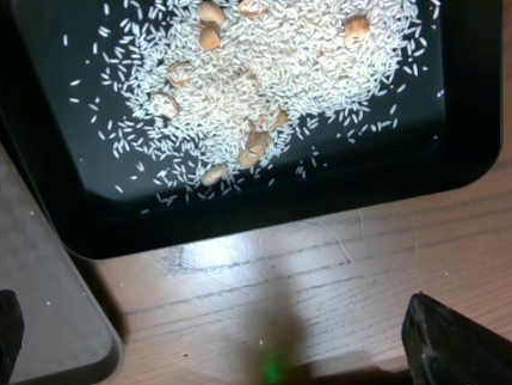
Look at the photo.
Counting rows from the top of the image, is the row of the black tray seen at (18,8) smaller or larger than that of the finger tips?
smaller
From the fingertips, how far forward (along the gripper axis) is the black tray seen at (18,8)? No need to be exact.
19 cm
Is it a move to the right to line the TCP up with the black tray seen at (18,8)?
no
